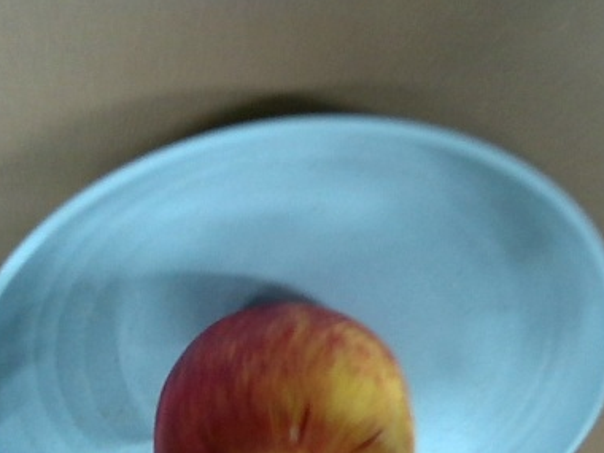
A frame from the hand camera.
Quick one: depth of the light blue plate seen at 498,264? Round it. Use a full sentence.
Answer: As far as I can tell, the light blue plate seen at 498,264 is 19 centimeters from the camera.
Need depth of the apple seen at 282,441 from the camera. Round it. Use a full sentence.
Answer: The distance from the camera to the apple seen at 282,441 comes out to 14 centimeters.
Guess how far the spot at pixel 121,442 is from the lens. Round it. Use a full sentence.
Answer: The spot at pixel 121,442 sits 21 centimeters from the camera.
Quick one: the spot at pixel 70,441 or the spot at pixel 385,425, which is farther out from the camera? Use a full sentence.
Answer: Of the spot at pixel 385,425 and the spot at pixel 70,441, the one farther from the camera is the spot at pixel 70,441.
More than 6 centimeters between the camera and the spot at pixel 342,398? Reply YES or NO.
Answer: YES
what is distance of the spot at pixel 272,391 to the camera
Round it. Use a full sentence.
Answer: The z-distance from the camera to the spot at pixel 272,391 is 14 centimeters.
